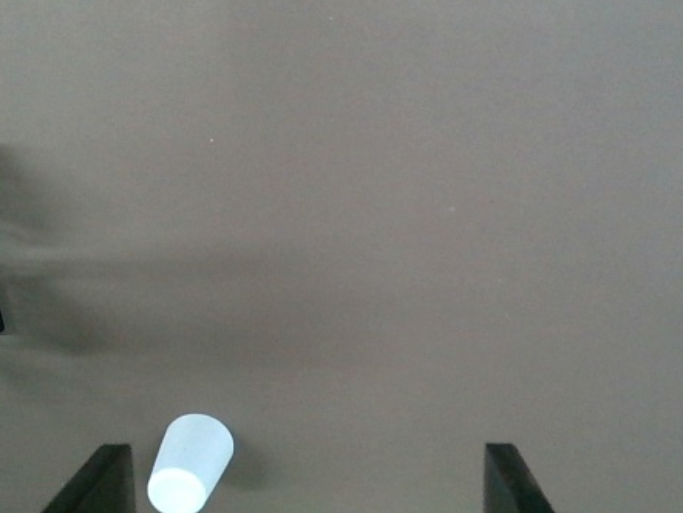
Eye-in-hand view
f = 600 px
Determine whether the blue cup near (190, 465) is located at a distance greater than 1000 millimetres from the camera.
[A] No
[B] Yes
A

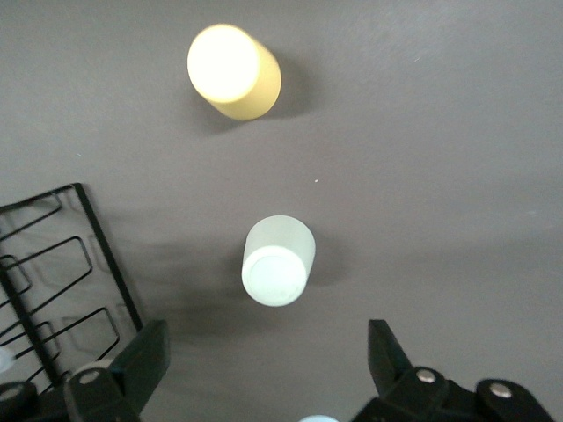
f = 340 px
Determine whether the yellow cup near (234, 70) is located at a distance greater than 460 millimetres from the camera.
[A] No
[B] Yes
A

